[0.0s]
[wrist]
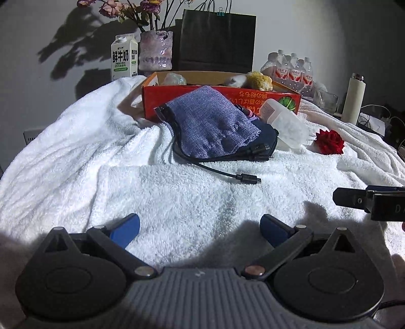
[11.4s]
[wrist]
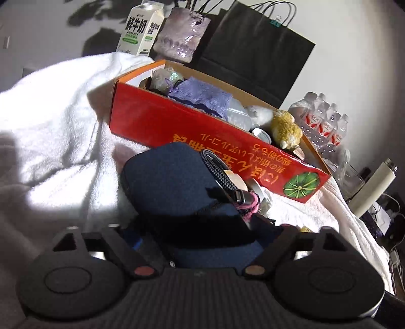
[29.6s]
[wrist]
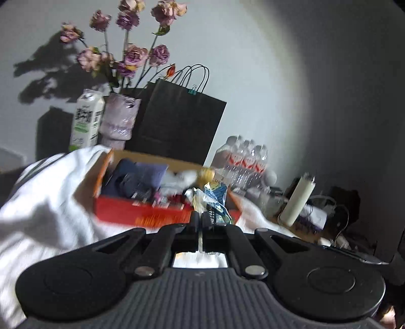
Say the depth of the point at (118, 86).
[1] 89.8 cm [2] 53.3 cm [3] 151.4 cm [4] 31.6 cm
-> 2
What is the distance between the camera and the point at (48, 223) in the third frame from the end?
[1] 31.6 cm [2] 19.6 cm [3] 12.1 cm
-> 3
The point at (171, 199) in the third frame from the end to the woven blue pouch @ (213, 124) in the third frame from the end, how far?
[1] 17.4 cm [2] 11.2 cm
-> 2
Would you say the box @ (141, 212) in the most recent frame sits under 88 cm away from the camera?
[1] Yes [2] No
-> 1
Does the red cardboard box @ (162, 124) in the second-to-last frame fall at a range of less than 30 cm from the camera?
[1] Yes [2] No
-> 1
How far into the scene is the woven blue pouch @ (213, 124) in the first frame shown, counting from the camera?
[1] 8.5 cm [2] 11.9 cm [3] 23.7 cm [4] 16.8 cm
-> 3
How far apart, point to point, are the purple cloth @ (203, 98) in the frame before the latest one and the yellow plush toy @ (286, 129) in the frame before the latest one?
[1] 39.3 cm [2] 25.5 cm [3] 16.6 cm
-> 3
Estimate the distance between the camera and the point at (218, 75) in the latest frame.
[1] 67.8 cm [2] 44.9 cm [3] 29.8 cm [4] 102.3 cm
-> 1
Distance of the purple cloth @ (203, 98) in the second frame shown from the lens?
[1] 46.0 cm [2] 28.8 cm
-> 2
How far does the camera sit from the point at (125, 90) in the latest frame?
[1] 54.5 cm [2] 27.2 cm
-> 1
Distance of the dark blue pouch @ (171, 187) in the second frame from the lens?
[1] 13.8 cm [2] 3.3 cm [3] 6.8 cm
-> 1
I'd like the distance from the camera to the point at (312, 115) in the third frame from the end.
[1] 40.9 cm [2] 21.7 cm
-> 1
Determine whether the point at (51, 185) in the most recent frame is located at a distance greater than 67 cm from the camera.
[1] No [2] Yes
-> 1
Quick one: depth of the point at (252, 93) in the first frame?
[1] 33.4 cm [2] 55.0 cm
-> 1
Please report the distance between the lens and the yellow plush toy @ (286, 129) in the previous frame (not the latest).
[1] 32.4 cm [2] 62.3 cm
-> 1
